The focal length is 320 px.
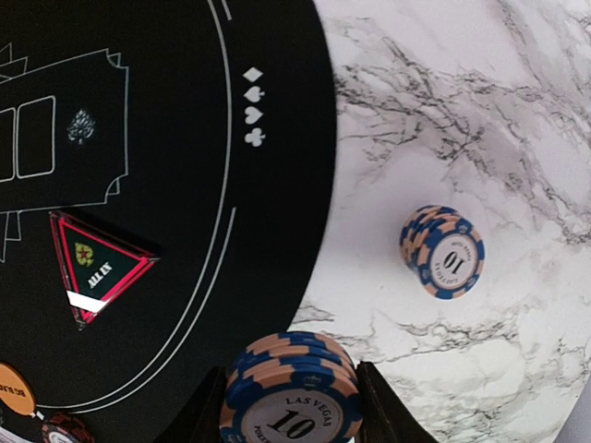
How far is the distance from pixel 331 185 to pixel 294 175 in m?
0.019

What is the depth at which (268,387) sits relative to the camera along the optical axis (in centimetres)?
7.0

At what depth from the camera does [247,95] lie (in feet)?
0.485

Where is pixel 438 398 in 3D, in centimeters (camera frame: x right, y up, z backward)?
(10.3, -12.3, -17.8)

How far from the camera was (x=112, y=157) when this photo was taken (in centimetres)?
14.7

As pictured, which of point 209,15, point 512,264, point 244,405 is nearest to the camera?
point 244,405

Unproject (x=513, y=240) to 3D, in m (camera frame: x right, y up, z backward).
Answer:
(0.143, -0.013, -0.167)

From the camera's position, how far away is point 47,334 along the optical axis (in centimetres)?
15.7

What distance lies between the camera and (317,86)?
0.490ft

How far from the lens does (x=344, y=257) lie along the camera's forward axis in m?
0.162

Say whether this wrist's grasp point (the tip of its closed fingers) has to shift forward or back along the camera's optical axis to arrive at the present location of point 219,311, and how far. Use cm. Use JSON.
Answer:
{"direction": "forward", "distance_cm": 6.6}

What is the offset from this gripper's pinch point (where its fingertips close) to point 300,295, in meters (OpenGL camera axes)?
(0.005, 0.012, -0.068)

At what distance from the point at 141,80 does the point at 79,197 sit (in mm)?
71

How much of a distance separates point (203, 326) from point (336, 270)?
77 mm

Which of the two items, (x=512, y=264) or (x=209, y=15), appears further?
(x=512, y=264)

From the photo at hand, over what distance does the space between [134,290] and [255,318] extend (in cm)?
6.8

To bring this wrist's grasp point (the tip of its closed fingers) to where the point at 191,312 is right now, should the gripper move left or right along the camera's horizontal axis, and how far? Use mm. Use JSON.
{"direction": "left", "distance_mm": 52}

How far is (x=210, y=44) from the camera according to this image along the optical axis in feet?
0.470

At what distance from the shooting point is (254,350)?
0.082 metres

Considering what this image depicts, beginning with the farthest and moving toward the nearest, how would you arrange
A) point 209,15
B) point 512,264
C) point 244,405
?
1. point 512,264
2. point 209,15
3. point 244,405

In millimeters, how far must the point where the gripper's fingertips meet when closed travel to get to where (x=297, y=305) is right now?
69

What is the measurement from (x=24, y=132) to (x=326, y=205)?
18.5 centimetres

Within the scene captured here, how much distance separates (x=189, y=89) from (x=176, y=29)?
0.037 m

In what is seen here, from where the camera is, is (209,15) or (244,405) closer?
(244,405)

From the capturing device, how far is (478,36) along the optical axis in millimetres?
151

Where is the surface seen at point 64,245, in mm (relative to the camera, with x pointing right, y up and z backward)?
(-124, -14, -147)

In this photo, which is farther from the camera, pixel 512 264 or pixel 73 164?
pixel 512 264
